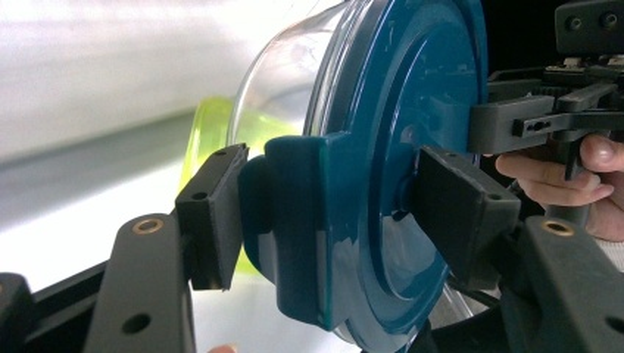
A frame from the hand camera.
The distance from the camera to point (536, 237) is 6.5 cm.
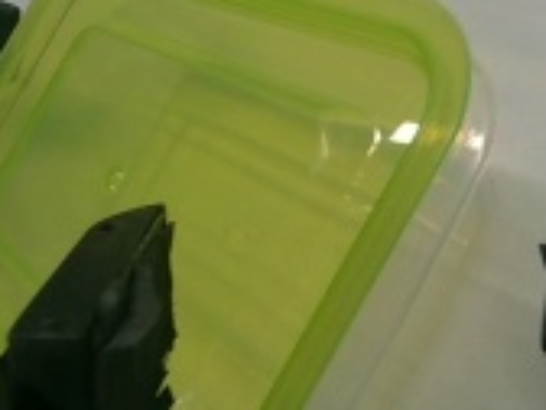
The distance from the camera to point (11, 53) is 21.9 cm.
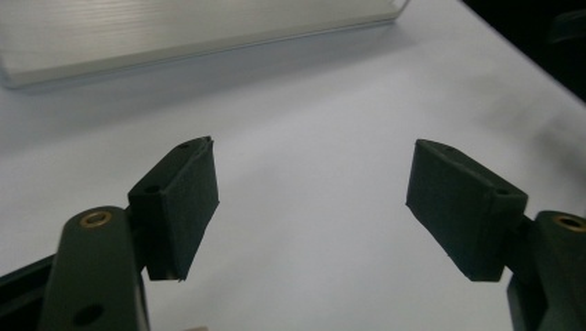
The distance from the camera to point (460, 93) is 34.3 cm.
